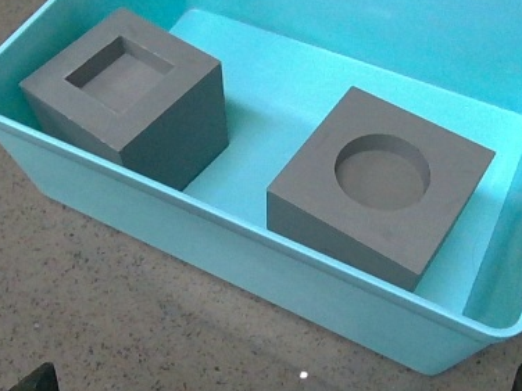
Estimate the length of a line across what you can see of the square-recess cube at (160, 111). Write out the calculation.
Physical span ≈ 12.4 cm
Edge pixels: (58, 55), (223, 146)
Span in pixels = √((223 − 58)² + (146 − 55)²) = 188 px
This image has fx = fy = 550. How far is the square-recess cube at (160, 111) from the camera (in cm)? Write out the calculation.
Distance = focal length × physical span ÷ span in pixels = 550 × 12.4 ÷ 188 = 36.3 cm
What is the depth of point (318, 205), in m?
0.29
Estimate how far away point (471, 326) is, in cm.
22.9
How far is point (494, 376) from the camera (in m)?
0.32
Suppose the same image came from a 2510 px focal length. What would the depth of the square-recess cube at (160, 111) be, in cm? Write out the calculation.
Distance = focal length × physical span ÷ span in pixels = 2510 × 12.4 ÷ 188 = 165.6 cm
